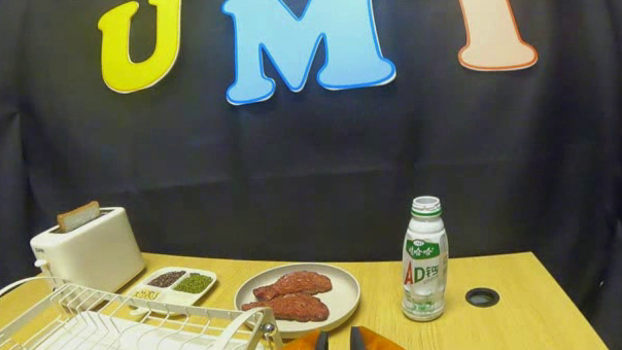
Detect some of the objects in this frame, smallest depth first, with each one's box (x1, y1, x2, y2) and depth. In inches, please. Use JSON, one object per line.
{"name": "white green bottle", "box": [402, 196, 449, 321], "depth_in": 15.9}
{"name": "brown fried chicken", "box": [242, 293, 330, 321], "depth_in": 18.9}
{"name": "white round plate", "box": [235, 262, 360, 338], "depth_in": 20.4}
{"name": "white toaster", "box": [30, 207, 145, 292], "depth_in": 20.8}
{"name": "brown fried chicken", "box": [253, 271, 332, 302], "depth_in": 21.7}

